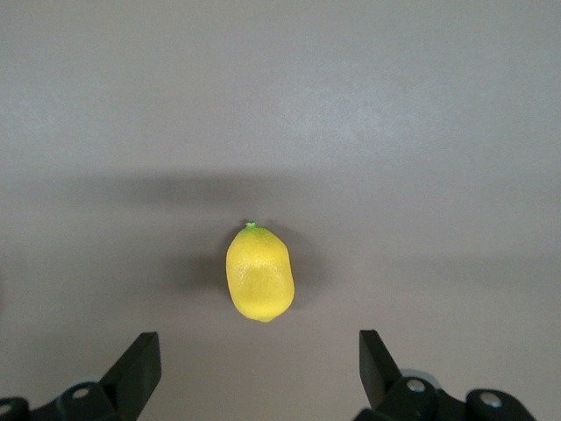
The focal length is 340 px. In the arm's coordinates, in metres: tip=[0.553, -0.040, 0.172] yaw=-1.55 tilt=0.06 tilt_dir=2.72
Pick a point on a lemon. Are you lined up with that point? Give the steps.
Lemon: pixel (258, 262)
Where the gripper would land: (272, 253)
Error right in the image ≈ -0.012 m
Error up in the image ≈ -0.006 m
Image right, in the arm's axes = (cos(yaw), sin(yaw)) = (cos(-1.55), sin(-1.55)) = (0.021, -1.000)
Image up, in the arm's axes = (-sin(yaw), cos(yaw)) = (1.000, 0.021)
Move = error right * image right + error up * image up = -0.012 * (0.021, -1.000) + (-0.006) * (1.000, 0.021) = (-0.006, 0.012) m
Goal = tip + move = (0.553, -0.040) + (-0.006, 0.012) = (0.547, -0.028) m
Distance to move = sqrt((-0.006)^2 + 0.012^2) = 0.013 m
Lined up (within 0.02 m)? 0.013 < 0.02, so yes
